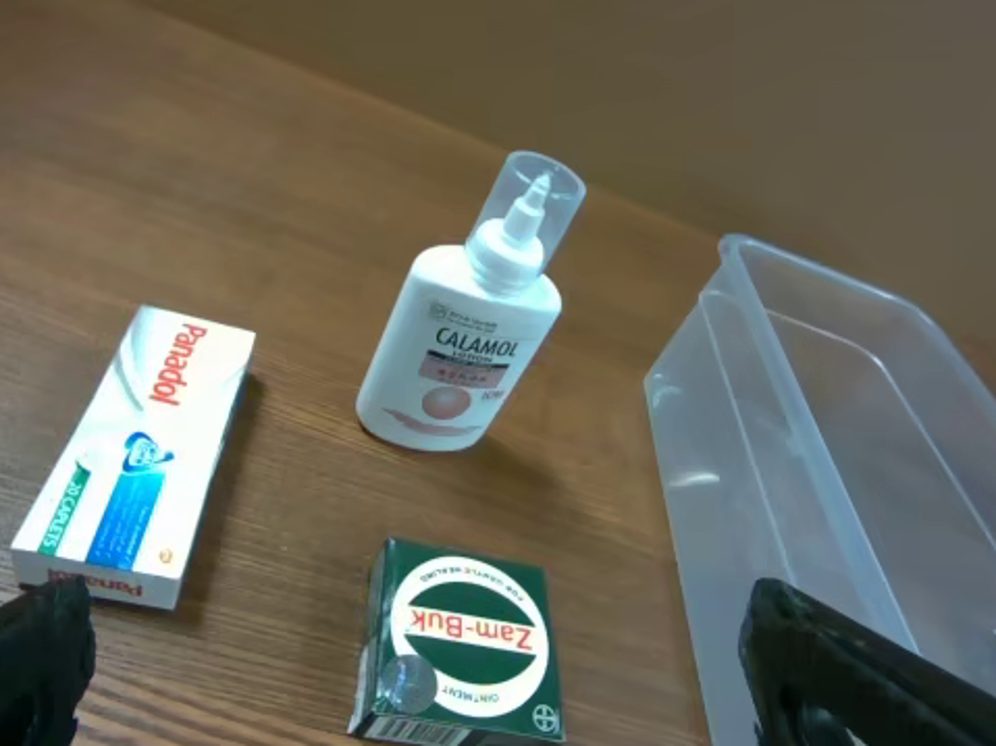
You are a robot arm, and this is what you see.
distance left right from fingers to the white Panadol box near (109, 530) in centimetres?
I'd say 9.9 cm to the left.
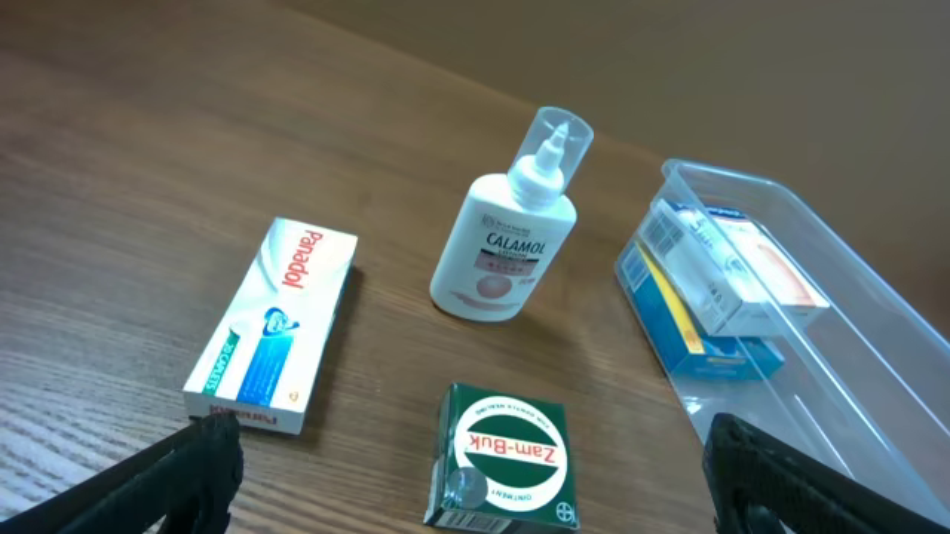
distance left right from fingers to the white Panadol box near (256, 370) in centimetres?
I'd say 9.8 cm to the left.
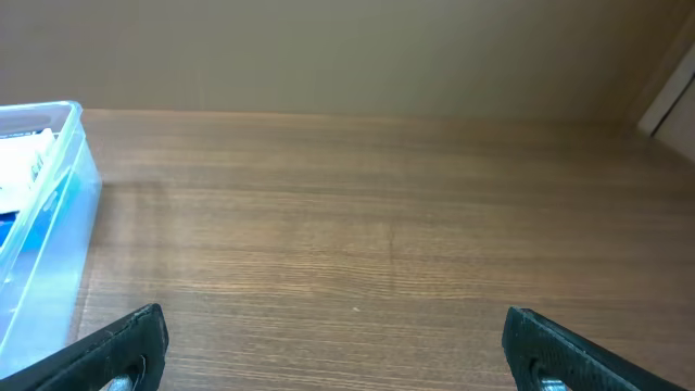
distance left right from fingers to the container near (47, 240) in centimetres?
I'd say 21.8 cm to the left.
